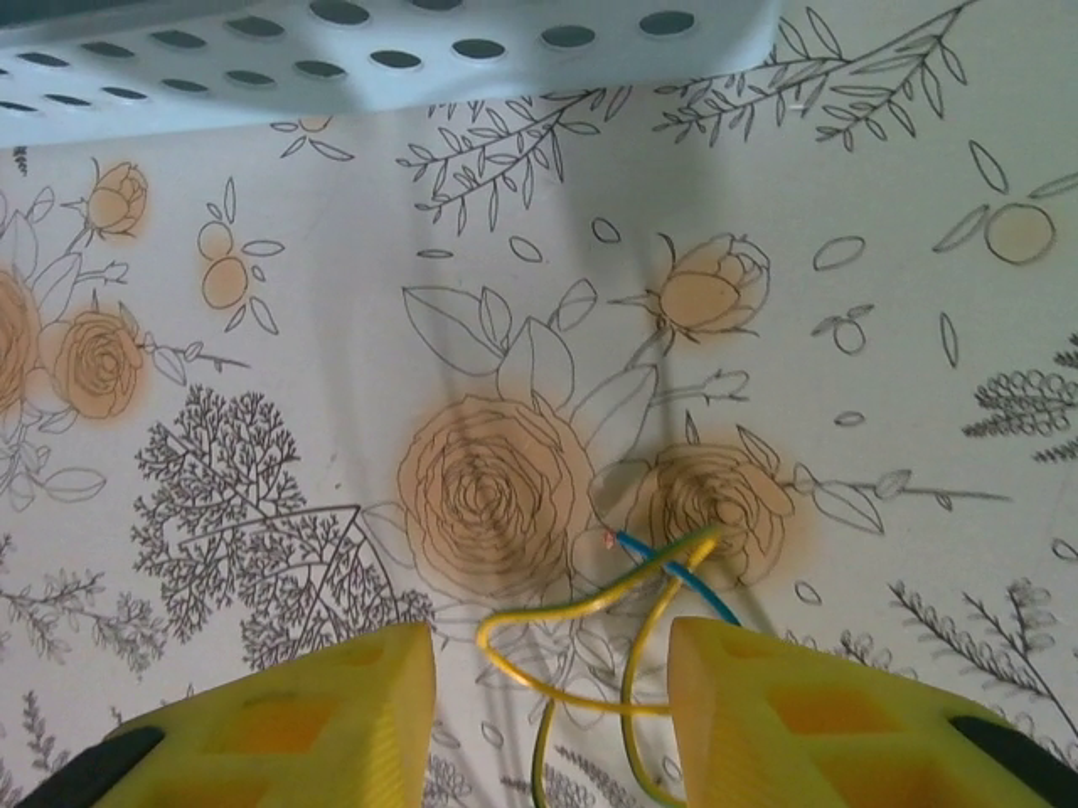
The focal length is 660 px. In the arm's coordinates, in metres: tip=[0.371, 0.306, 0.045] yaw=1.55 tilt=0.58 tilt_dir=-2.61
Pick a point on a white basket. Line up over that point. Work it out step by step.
White basket: pixel (144, 68)
Where the gripper would land: (601, 604)
Gap right in the image ≈ -0.069 m
Gap up in the image ≈ 0.096 m
Image right, in the arm's axes = (cos(yaw), sin(yaw)) = (cos(1.55), sin(1.55)) = (0.021, 1.000)
Image up, in the arm's axes = (-sin(yaw), cos(yaw)) = (-1.000, 0.021)
Move = gap right × image right + gap up × image up = -0.069 × (0.021, 1.000) + 0.096 × (-1.000, 0.021) = (-0.097, -0.067) m
Target = tip + move = (0.371, 0.306) + (-0.097, -0.067) = (0.274, 0.239) m
Distance to move = √((-0.097)² + (-0.067)²) = 0.118 m
Lined up to begin with (within 0.02 m)? 0.118 ≥ 0.02, so no
